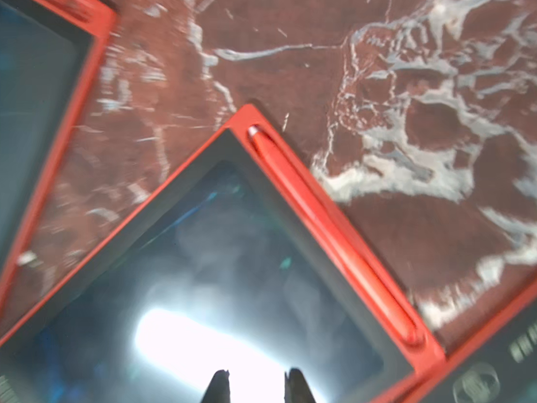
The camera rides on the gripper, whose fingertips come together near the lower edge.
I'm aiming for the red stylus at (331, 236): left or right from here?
Right

